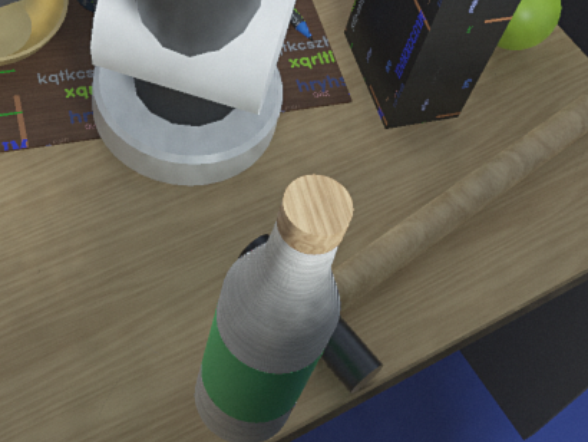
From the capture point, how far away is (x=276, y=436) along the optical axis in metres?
0.62

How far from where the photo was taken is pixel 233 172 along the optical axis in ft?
2.27

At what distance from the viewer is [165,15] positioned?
1.760 feet

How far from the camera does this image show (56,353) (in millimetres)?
616

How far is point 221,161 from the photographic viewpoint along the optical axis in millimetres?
669

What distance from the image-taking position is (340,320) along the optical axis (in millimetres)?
637

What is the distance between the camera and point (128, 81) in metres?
0.68

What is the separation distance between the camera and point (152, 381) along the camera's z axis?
0.62m
